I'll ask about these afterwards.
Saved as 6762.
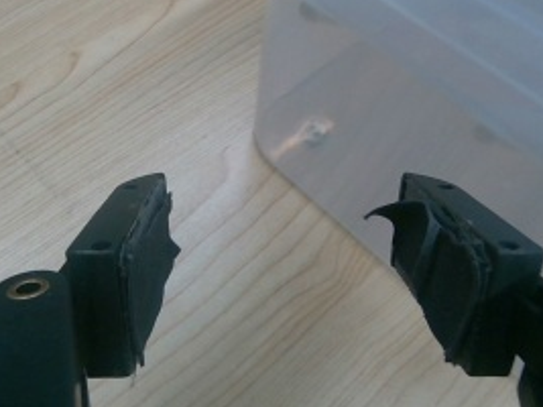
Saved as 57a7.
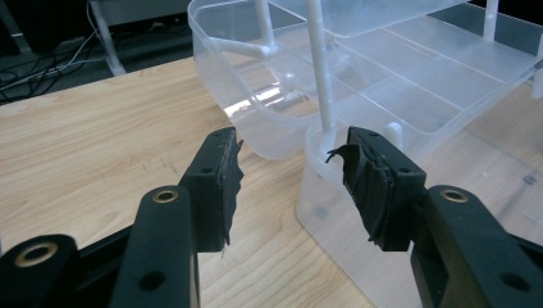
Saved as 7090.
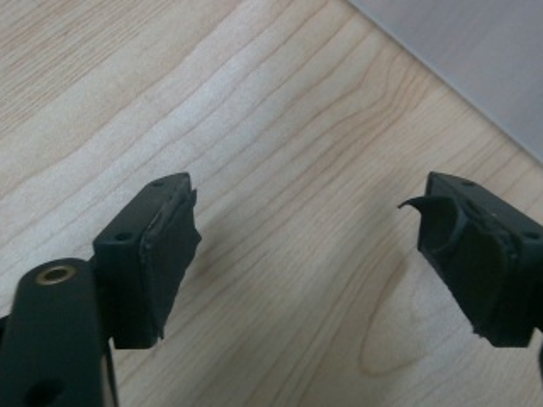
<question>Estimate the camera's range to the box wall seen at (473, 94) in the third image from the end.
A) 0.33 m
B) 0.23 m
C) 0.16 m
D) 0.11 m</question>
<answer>D) 0.11 m</answer>
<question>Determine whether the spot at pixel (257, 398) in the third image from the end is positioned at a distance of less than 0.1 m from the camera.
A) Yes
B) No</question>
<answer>B) No</answer>
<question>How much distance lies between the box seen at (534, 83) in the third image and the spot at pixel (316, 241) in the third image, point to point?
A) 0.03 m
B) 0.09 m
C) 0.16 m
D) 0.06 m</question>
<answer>B) 0.09 m</answer>
